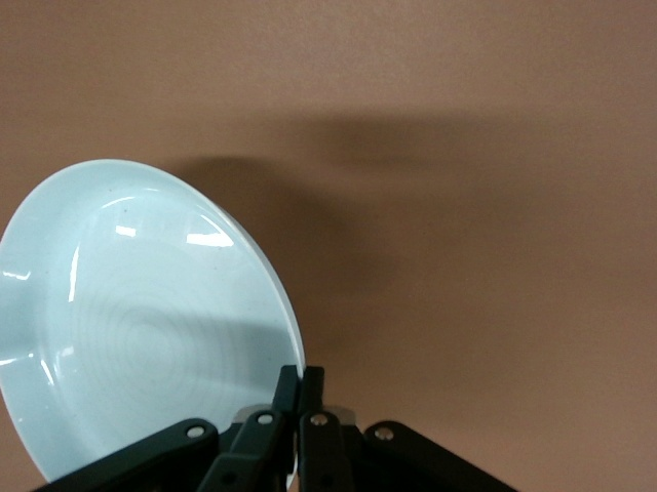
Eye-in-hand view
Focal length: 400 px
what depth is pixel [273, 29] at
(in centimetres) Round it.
24 cm.
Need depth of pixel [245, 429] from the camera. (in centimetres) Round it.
11 cm.
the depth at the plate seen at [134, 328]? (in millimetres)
193 mm.
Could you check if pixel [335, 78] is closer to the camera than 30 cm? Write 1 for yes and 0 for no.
1
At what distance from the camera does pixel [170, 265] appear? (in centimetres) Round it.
18 cm.
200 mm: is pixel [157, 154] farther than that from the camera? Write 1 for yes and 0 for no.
1
